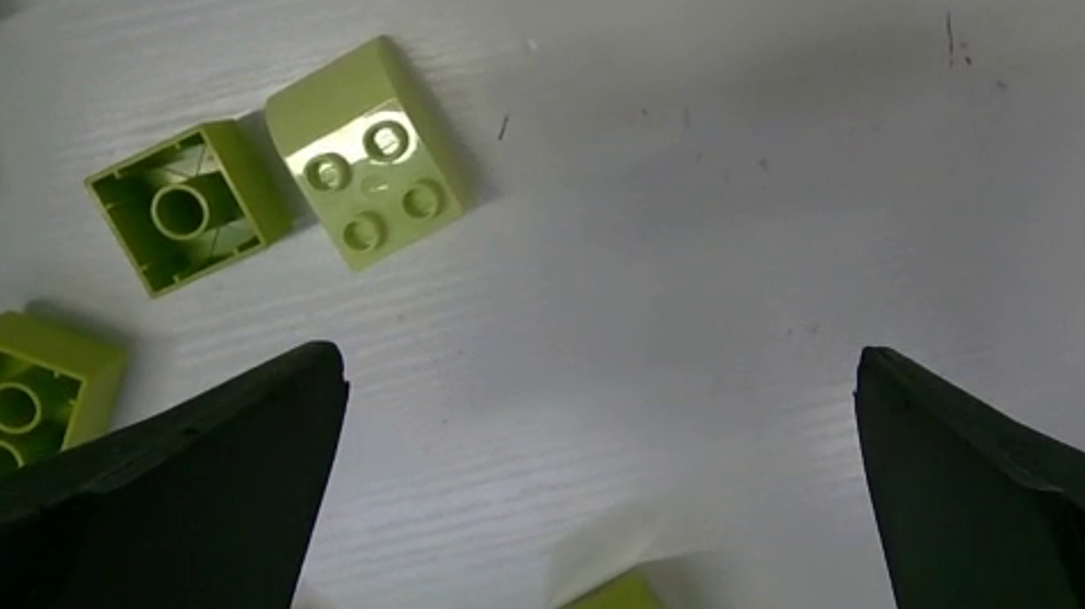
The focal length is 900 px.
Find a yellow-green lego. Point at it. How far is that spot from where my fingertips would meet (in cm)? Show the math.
Where the fingertips would meet: pixel (595, 366), depth ≈ 14.9 cm
Yellow-green lego: pixel (361, 137), depth ≈ 20.5 cm
Ahead = object depth − fingertip depth = 20.5 − 14.9 = 5.6 cm
Right of the fingertips ≈ -5.6 cm
Down from the fingertips ≈ -4.5 cm
Total distance = √(ahead² + right² + down²) = √(5.6² + (-5.6)² + (-4.5)²) = 9.1 cm
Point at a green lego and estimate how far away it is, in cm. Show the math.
Location: (192, 206)
Edges: (120, 241), (265, 168)
Span in the image = √((265 − 120)² + (241 − 168)²) = 162 px
Actual span ≈ 3.6 cm
Distance from the camera = focal length × actual span ÷ span in the image = 900 × 3.6 ÷ 162 = 20.0 cm
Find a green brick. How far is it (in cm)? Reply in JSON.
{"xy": [30, 388], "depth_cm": 21.5}
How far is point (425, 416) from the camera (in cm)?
24.3
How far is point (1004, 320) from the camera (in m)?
0.245
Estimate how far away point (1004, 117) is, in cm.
23.3
